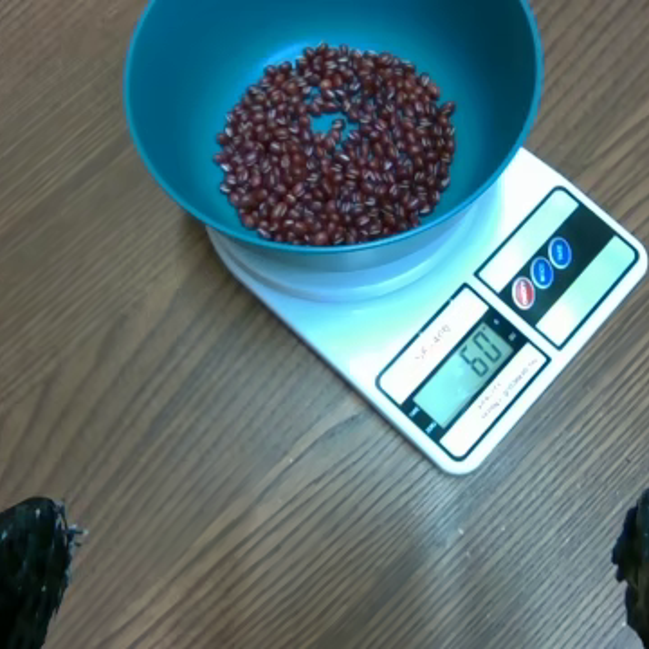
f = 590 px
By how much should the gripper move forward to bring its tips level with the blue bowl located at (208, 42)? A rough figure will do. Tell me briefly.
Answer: 238 mm ahead.
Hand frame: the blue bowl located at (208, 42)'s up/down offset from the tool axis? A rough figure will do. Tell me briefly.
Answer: That's 72 mm up, gripper frame.
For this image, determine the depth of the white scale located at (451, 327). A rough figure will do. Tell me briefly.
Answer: That's 281 mm.
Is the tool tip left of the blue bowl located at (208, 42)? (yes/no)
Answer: No
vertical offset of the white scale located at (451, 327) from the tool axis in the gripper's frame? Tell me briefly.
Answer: You'd move 52 mm down.
